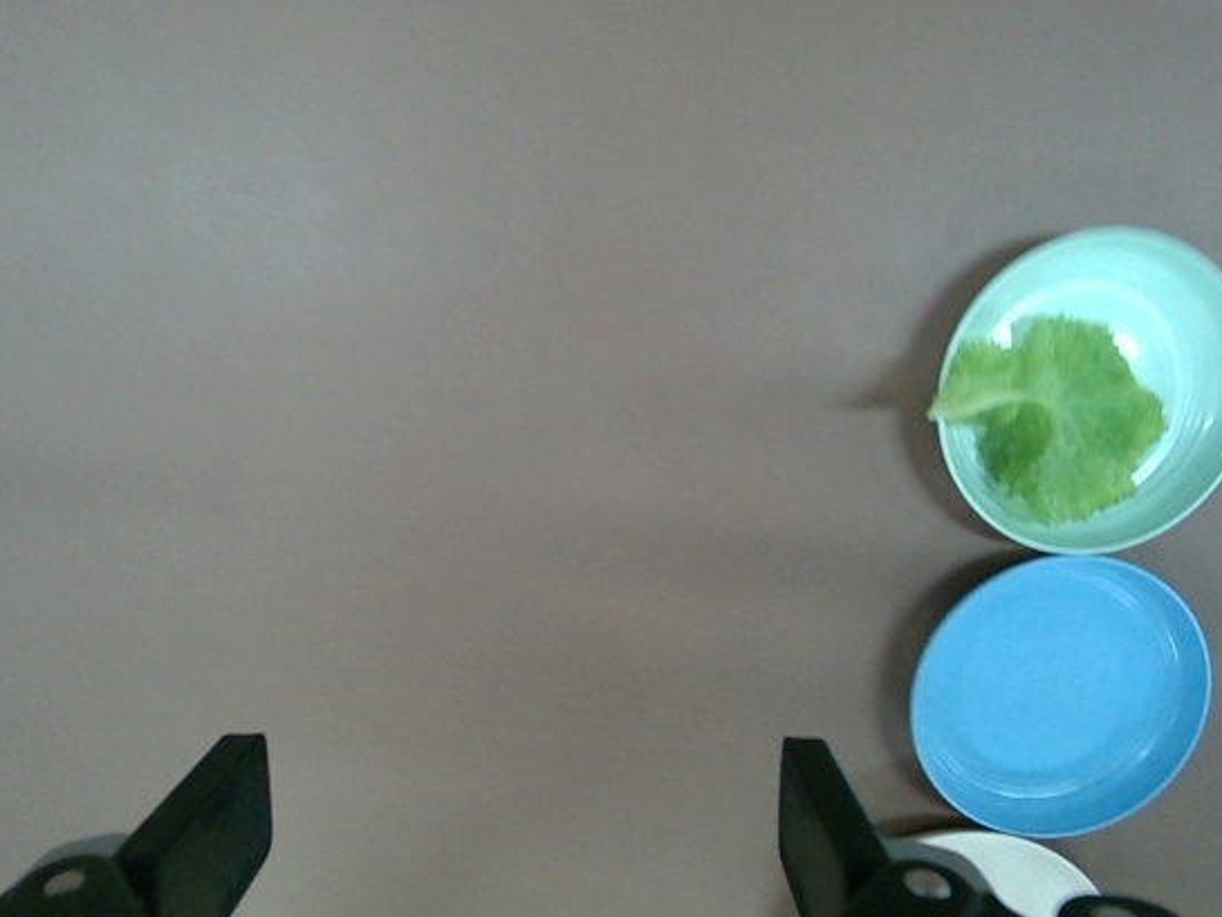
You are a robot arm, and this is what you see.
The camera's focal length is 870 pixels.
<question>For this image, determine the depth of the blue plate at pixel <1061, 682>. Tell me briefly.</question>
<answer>The distance between the lens and the blue plate at pixel <1061, 682> is 22.9 inches.</answer>
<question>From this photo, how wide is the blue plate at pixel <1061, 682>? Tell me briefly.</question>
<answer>For the blue plate at pixel <1061, 682>, the width is 7.9 inches.</answer>
